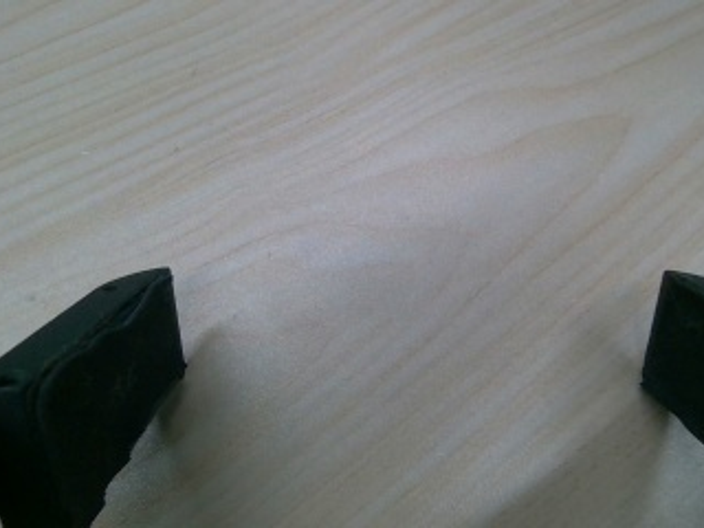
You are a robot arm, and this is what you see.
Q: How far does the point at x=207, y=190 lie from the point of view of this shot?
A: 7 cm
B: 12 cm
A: B
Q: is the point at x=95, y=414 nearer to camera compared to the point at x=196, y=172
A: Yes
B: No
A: A
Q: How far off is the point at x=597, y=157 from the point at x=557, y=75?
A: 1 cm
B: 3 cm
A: B
